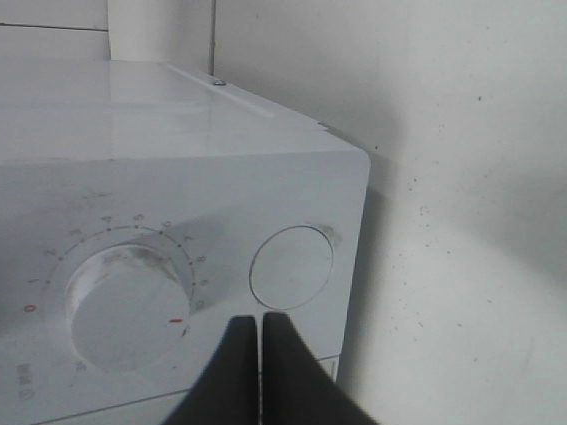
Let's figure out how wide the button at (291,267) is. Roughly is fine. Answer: Something like 0.04 m.
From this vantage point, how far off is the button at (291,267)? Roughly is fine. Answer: Roughly 0.19 m from the viewpoint.
